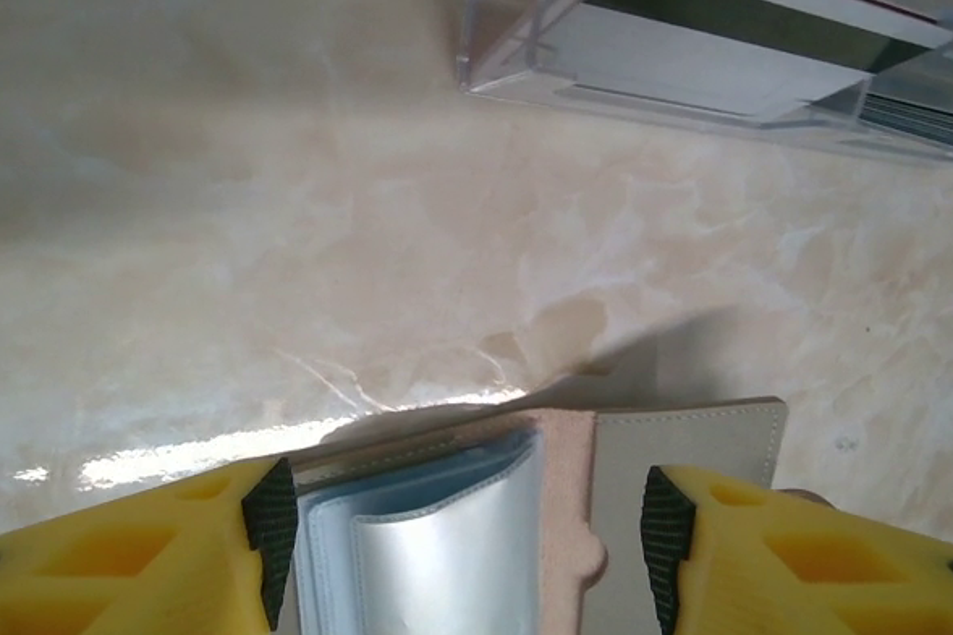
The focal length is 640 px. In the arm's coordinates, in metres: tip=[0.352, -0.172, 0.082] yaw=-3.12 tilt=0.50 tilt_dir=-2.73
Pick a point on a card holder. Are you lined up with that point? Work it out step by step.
Card holder: pixel (508, 517)
Where the gripper would land: (341, 335)
Gap right in the image ≈ 0.042 m
Gap up in the image ≈ -0.058 m
Image right, in the arm's axes = (cos(yaw), sin(yaw)) = (cos(-3.12), sin(-3.12)) = (-1.000, -0.022)
Image up, in the arm's axes = (-sin(yaw), cos(yaw)) = (0.022, -1.000)
Move = gap right · image right + gap up · image up = 0.042 · (-1.000, -0.022) + (-0.058) · (0.022, -1.000) = (-0.043, 0.057) m
Target = tip + move = (0.352, -0.172) + (-0.043, 0.057) = (0.309, -0.115) m
Distance to move = √((-0.043)² + 0.057²) = 0.071 m
Lined up (within 0.02 m)? 0.071 ≥ 0.02, so no
